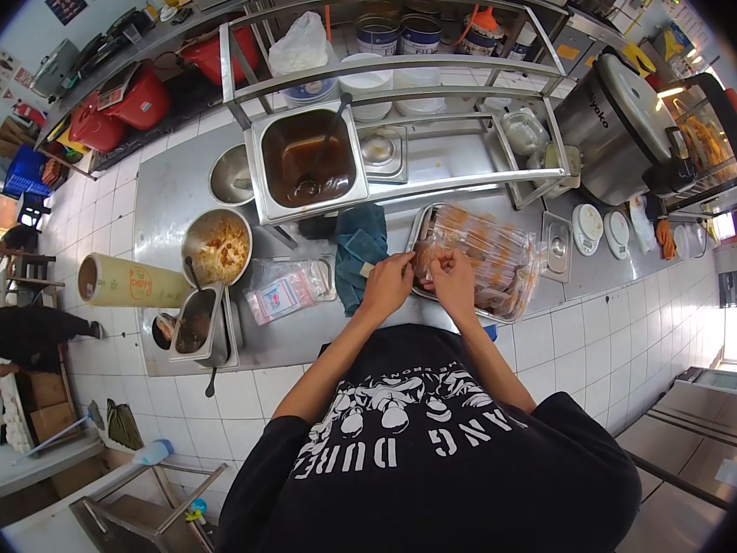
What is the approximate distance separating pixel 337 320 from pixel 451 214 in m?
0.343

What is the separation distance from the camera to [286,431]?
13.30 inches

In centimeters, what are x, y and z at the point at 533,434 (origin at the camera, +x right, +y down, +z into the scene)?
(16.0, 14.8, 20.5)

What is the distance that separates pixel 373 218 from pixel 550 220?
0.496 metres

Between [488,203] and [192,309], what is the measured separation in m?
0.782

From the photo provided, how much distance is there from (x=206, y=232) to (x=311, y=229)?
11.00 inches

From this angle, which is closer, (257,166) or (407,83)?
(257,166)

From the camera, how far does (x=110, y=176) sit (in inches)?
64.22

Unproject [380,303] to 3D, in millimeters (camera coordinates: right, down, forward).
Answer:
(19, 44, 459)

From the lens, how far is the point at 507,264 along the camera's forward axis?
569 mm

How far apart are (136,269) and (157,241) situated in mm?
279

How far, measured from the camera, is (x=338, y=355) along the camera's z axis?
1.396 feet

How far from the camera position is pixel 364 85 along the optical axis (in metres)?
0.517

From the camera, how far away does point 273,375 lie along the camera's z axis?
4.859ft

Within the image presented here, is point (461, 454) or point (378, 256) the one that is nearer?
point (461, 454)

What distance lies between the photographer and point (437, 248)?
19.63 inches

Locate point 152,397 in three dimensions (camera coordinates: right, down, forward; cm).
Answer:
(-146.2, 82.0, 137.2)

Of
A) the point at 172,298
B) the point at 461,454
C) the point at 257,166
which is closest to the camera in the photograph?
the point at 461,454

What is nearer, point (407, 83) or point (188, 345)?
point (188, 345)

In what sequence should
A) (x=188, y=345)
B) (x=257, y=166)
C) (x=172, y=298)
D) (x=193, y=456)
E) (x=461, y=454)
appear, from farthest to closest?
(x=193, y=456)
(x=172, y=298)
(x=188, y=345)
(x=257, y=166)
(x=461, y=454)

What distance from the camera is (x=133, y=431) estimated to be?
1345mm

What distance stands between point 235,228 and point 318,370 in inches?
17.11

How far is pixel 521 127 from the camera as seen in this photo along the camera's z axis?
64.7 cm
